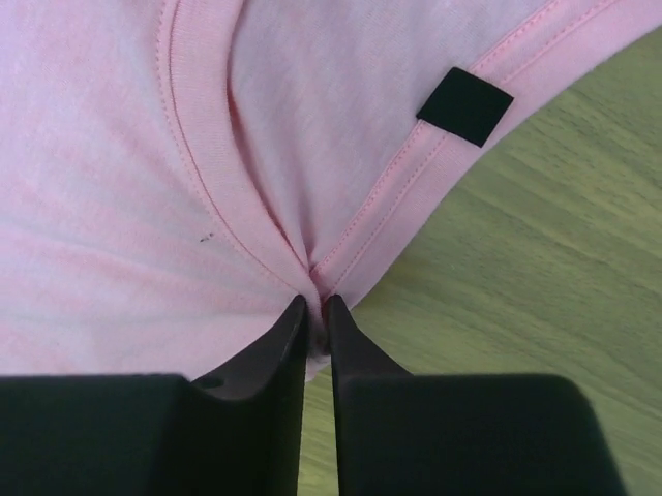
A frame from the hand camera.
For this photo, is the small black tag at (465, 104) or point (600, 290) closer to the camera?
The small black tag at (465, 104).
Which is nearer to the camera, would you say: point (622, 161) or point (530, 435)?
Point (530, 435).
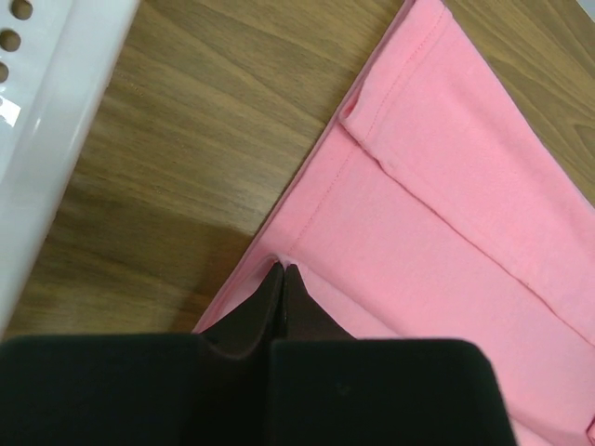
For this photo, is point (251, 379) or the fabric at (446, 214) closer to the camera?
Point (251, 379).
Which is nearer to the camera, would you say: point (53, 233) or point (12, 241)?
Point (12, 241).
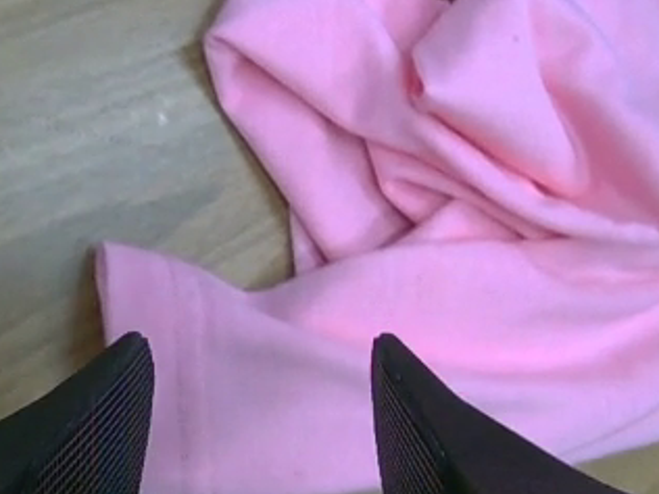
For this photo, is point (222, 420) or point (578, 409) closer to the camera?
Point (222, 420).
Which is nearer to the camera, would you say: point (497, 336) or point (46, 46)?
Point (46, 46).
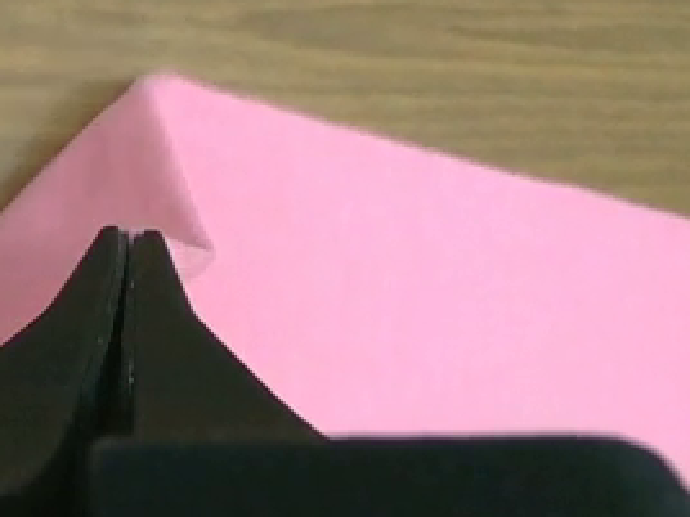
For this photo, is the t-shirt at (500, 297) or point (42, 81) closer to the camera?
Point (42, 81).
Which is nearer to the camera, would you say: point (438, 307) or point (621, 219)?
Point (438, 307).
